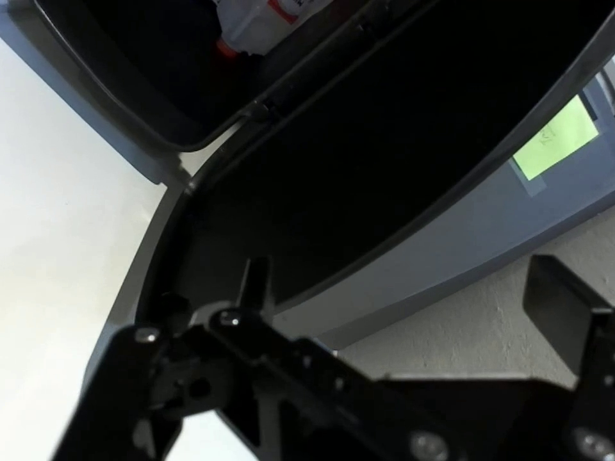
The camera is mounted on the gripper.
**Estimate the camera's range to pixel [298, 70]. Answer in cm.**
48.8 centimetres

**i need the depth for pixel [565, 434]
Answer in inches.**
2.8 inches

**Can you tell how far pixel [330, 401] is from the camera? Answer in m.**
0.081 metres

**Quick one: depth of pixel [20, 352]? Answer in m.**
0.363 metres

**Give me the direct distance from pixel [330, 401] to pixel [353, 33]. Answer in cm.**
45.0 centimetres

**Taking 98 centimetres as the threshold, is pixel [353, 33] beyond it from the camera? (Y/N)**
N

